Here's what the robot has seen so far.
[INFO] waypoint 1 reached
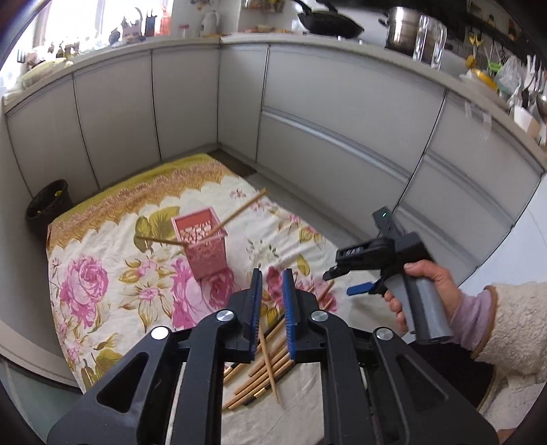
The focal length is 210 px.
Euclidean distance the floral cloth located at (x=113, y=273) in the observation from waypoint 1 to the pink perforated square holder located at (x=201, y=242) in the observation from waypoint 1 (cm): 23.2
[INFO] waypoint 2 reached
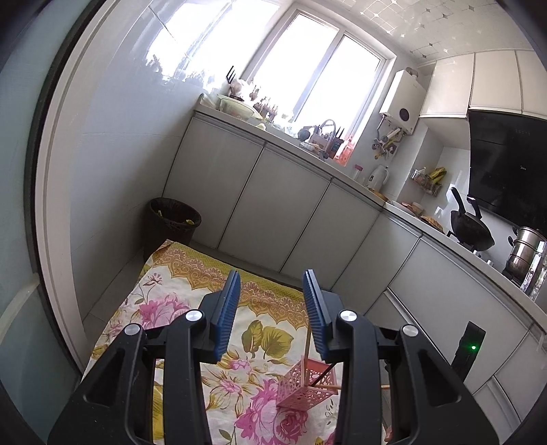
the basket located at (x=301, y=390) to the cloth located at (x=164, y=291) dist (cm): 35.5
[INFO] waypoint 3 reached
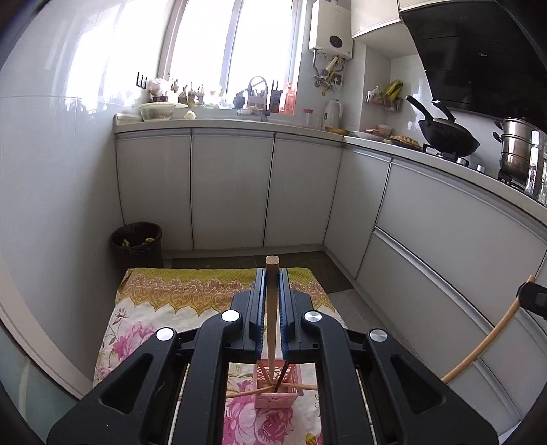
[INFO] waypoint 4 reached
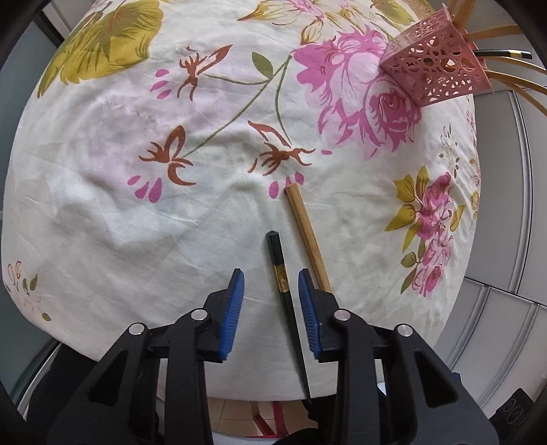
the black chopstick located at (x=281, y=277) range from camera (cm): 13.6
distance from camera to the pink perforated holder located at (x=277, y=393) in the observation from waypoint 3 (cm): 24.0
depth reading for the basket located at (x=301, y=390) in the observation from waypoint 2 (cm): 26.7
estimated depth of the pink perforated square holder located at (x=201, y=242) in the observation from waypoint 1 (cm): 30.3
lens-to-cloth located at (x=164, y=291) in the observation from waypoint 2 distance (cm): 42.1
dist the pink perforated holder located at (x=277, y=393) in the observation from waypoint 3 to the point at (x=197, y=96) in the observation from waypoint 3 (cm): 164.8
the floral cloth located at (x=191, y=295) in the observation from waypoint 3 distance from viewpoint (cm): 51.6
